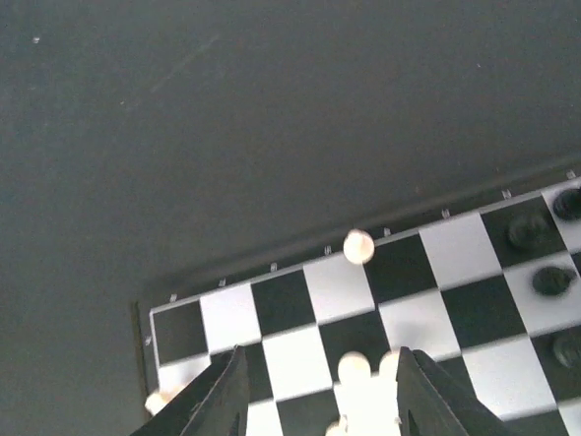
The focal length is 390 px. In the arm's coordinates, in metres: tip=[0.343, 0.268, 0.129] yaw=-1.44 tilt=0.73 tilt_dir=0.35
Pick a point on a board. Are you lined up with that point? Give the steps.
Board: pixel (443, 289)
Where the gripper would land if lowered vertically: (361, 355)
Error right in the image: about 0.042 m
Error up in the image: about 0.032 m
Image right, in the arm's axes = (cos(yaw), sin(yaw)) = (cos(-1.44), sin(-1.44)) = (0.130, -0.991)
Image up, in the arm's axes = (-sin(yaw), cos(yaw)) = (0.991, 0.130)
Move = error right * image right + error up * image up = 0.042 * (0.130, -0.991) + 0.032 * (0.991, 0.130) = (0.037, -0.037) m
Target = tip + move = (0.343, 0.268) + (0.037, -0.037) = (0.380, 0.231) m
Length of the move = sqrt(0.037^2 + (-0.037)^2) = 0.052 m
Lined up (within 0.02 m)? 0.052 >= 0.02, so no
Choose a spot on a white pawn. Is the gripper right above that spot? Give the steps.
White pawn: pixel (357, 243)
Where the gripper would land if lowered vertically: (361, 355)
Error right in the image: about 0.000 m
Error up in the image: about 0.056 m
Image right, in the arm's axes = (cos(yaw), sin(yaw)) = (cos(-1.44), sin(-1.44)) = (0.130, -0.991)
Image up, in the arm's axes = (-sin(yaw), cos(yaw)) = (0.991, 0.130)
Move = error right * image right + error up * image up = 0.000 * (0.130, -0.991) + 0.056 * (0.991, 0.130) = (0.055, 0.007) m
Target = tip + move = (0.343, 0.268) + (0.055, 0.007) = (0.398, 0.275) m
Length of the move = sqrt(0.055^2 + 0.007^2) = 0.055 m
Lined up (within 0.02 m)? 0.055 >= 0.02, so no
